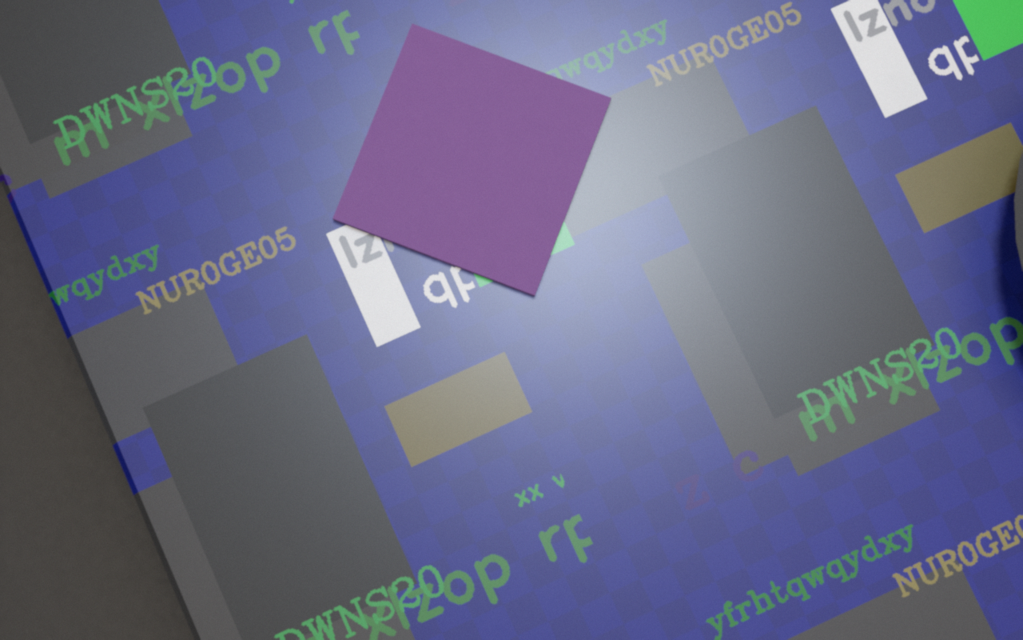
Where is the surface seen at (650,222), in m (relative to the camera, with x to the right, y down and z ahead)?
(0.042, -0.029, 0.533)

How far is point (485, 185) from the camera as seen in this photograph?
0.532 metres

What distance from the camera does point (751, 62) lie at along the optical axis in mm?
541

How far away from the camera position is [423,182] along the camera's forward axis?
1.747 feet

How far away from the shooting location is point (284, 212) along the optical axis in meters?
0.534

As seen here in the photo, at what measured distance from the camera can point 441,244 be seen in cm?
53.0

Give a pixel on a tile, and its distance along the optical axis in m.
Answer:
(472, 159), 0.534 m

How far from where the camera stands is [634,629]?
0.516m

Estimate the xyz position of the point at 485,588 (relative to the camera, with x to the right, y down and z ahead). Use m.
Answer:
(-0.008, 0.078, 0.517)

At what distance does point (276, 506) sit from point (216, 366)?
45 mm

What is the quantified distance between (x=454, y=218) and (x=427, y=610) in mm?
115

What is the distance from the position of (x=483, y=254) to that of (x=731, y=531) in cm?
10.9

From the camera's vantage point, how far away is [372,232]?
1.740 ft

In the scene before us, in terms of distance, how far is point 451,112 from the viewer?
53.6cm

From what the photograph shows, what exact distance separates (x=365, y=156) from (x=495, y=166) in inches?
1.53
